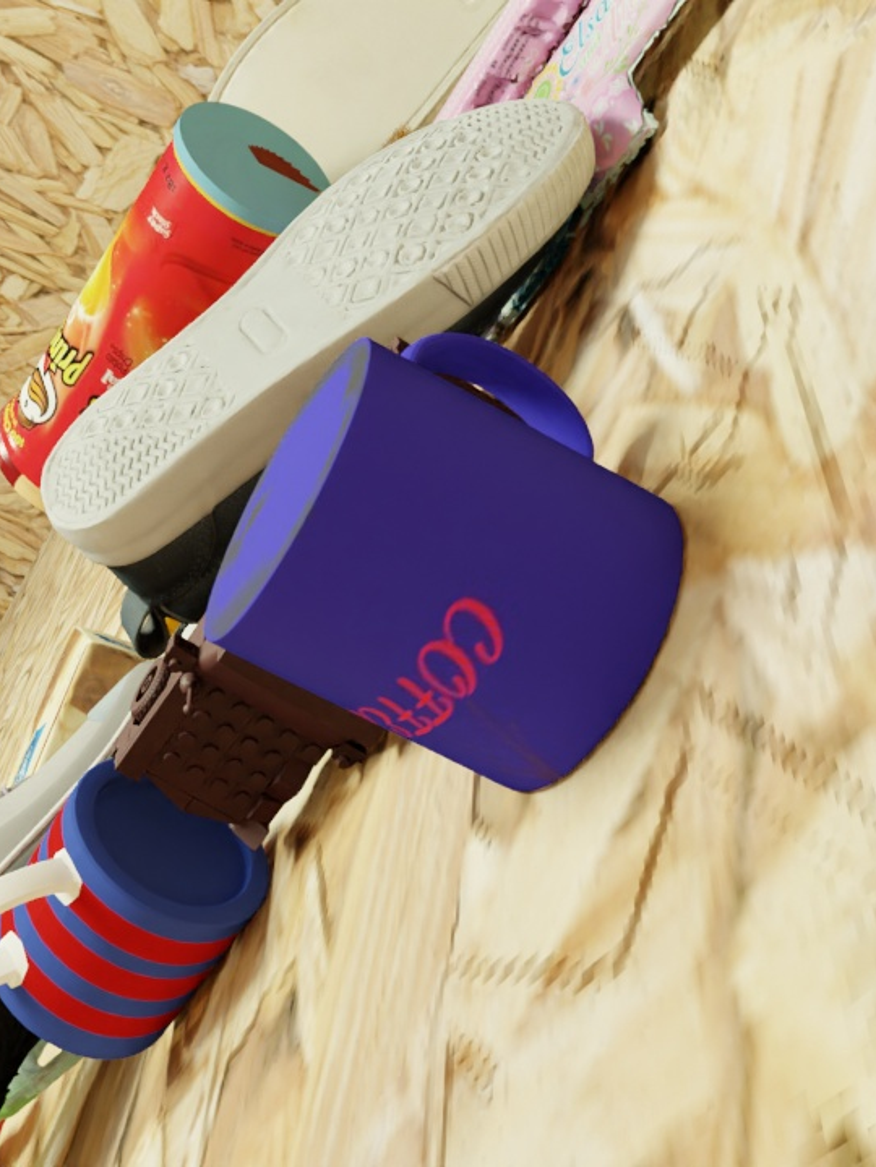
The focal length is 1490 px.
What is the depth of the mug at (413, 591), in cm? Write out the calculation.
Edge pixels: (274, 455), (661, 648)
Actual size parallel to the image plane ~ 10.5 cm
Apparent size = sqrt((661 - 274)**2 + (648 - 455)**2) = 432 px
Distance from the camera = focal length * actual size / apparent size = 1490 * 10.5 / 432 = 36.2 cm
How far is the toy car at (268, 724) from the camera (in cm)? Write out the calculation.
Edge pixels: (536, 370), (171, 803)
Actual size parallel to the image plane ~ 17.8 cm
Apparent size = sqrt((536 - 171)**2 + (803 - 370)**2) = 566 px
Distance from the camera = focal length * actual size / apparent size = 1490 * 17.8 / 566 = 46.9 cm
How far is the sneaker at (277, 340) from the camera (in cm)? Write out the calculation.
Edge pixels: (553, 100), (96, 563)
Actual size parallel to the image plane ~ 22.7 cm
Apparent size = sqrt((553 - 96)**2 + (563 - 100)**2) = 651 px
Distance from the camera = focal length * actual size / apparent size = 1490 * 22.7 / 651 = 52.0 cm
